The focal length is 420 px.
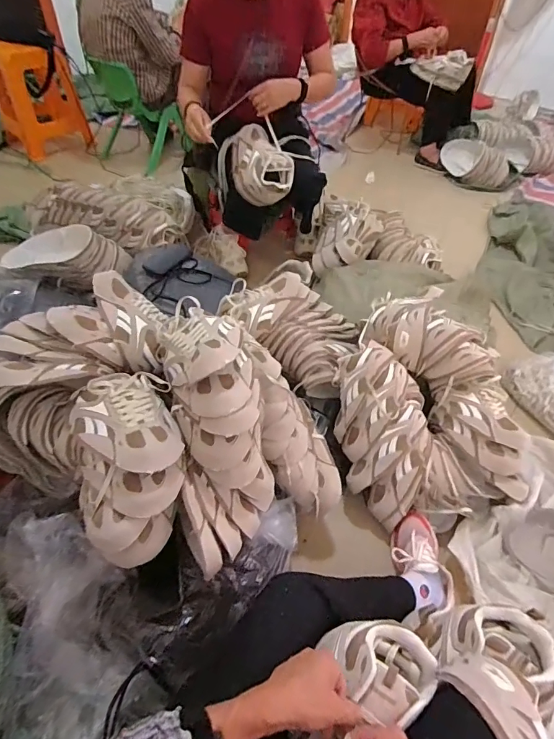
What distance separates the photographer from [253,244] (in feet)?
5.22

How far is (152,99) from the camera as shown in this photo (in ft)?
6.86

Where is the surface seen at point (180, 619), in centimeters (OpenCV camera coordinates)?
(-15.8, 40.5, 68.8)

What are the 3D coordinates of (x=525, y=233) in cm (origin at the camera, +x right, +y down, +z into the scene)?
(96.9, -53.1, 165.5)

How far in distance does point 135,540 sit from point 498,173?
91.77 inches

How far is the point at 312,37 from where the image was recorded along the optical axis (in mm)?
1402

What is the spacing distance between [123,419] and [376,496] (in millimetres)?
563

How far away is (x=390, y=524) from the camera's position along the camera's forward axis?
916 millimetres

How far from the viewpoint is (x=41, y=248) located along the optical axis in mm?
1294

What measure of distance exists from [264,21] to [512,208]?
4.585 feet

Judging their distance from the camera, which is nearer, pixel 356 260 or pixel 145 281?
pixel 145 281

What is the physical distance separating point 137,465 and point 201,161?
1.41 meters

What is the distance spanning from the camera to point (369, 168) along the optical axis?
2262 mm

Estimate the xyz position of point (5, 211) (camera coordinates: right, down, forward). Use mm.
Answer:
(-1073, -624, 1677)

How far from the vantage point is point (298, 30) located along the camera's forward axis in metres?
1.33

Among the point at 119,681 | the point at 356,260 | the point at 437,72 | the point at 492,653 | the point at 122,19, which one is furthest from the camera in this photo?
the point at 437,72

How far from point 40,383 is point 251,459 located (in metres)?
0.37

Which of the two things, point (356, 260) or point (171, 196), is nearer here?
point (356, 260)

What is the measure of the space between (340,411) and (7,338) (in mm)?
678

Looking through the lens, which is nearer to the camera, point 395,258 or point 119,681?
point 119,681

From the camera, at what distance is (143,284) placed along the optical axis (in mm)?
1254

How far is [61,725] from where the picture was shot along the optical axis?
62.7cm

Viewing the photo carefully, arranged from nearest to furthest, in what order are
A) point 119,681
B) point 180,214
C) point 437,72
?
point 119,681 → point 180,214 → point 437,72
